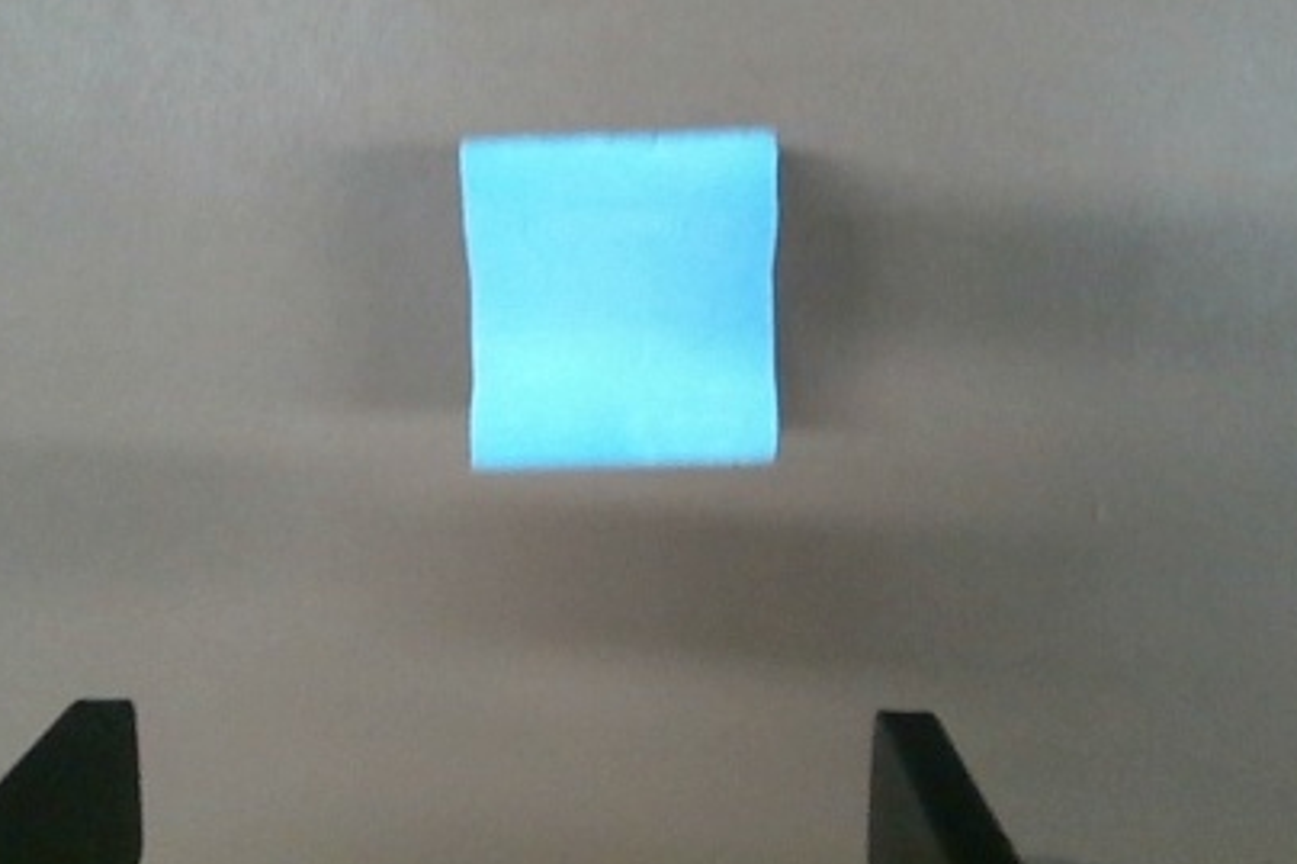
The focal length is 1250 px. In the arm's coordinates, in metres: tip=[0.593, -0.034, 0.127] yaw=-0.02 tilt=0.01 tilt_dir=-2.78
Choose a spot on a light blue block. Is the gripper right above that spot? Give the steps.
Light blue block: at (621, 248)
Going straight down, the gripper lands at: (545, 530)
Offset right in the picture ≈ 0.018 m
Offset up in the picture ≈ 0.067 m
Picture right, in the arm's axes = (cos(yaw), sin(yaw)) = (cos(-0.02), sin(-0.02)) = (1.000, -0.020)
Picture up, in the arm's axes = (-sin(yaw), cos(yaw)) = (0.020, 1.000)
Move = offset right × picture right + offset up × picture up = 0.018 × (1.000, -0.020) + 0.067 × (0.020, 1.000) = (0.019, 0.067) m
New position = tip + move = (0.593, -0.034) + (0.019, 0.067) = (0.612, 0.033) m
Length of the move = √(0.019² + 0.067²) = 0.070 m
Lined up (within 0.02 m)? 0.070 ≥ 0.02, so no
